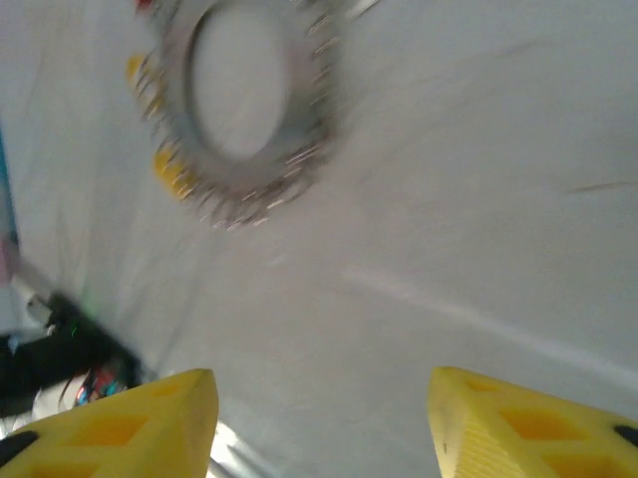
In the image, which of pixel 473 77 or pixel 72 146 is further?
pixel 72 146

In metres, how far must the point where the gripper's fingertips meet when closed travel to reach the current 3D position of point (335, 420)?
0.159

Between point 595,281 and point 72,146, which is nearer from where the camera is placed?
point 595,281

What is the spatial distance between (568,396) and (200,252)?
0.762ft

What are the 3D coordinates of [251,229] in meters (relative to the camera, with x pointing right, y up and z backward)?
(-0.039, 0.007, -0.245)

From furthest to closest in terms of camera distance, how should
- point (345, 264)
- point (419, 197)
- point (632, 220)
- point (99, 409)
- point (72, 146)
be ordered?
point (72, 146)
point (345, 264)
point (419, 197)
point (632, 220)
point (99, 409)

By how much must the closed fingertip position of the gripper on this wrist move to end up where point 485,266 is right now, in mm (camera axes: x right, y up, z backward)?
(69, 24, -68)

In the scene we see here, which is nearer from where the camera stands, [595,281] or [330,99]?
[595,281]

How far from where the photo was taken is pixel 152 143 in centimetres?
29.7

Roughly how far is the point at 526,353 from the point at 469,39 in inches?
4.93

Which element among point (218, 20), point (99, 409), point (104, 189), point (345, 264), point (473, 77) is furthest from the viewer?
point (104, 189)

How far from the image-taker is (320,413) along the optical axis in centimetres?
24.1

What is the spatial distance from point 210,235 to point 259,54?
0.404ft

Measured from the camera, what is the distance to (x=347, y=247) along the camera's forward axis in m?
0.202

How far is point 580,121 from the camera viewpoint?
131 mm

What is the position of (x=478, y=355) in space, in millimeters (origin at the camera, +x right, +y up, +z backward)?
(72, -50, -170)

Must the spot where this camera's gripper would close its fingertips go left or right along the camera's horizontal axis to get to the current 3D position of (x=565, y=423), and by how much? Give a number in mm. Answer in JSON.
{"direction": "right", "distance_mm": 42}

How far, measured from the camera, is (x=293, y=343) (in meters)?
0.243

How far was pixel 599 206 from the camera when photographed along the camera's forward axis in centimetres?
13.2

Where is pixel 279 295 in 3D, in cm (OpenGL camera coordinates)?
(-2.1, -3.4, -24.2)

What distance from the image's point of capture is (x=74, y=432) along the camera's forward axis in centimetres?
6.6

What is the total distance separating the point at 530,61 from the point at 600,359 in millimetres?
110

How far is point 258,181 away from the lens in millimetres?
233

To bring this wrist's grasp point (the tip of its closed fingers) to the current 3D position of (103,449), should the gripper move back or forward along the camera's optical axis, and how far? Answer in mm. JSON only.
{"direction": "back", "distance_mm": 33}

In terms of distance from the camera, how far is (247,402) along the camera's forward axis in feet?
0.945

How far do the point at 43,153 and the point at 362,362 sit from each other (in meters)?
0.439

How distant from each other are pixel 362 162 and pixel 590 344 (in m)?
0.117
